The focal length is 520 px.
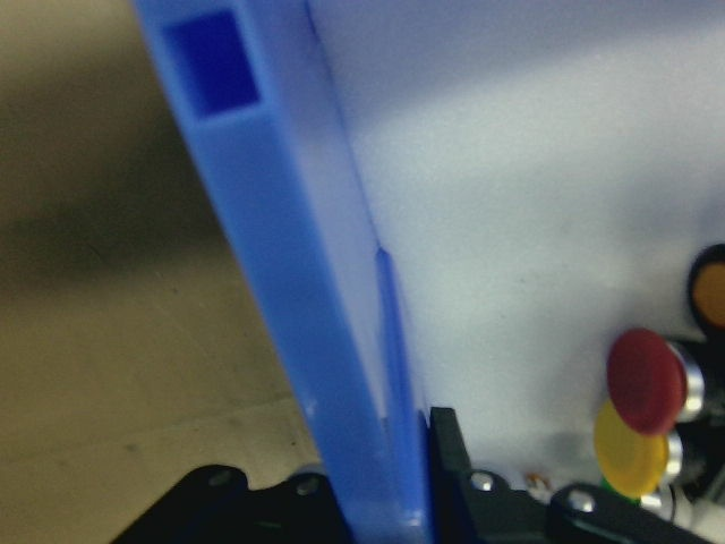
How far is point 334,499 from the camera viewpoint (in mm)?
107

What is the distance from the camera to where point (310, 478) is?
4.52 inches

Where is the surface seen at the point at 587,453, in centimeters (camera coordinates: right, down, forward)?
(9.2, 7.5, 21.8)

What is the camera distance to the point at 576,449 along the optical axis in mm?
218

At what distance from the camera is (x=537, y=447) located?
8.75 inches

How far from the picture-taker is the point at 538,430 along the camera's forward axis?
8.95 inches

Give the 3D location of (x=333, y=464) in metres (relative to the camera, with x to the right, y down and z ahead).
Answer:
(-0.006, 0.034, 0.093)

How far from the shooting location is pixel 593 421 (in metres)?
0.218

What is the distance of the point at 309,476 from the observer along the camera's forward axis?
11.6cm

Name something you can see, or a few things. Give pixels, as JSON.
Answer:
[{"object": "button box", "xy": [330, 375]}]

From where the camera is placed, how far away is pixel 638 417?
19.0 centimetres
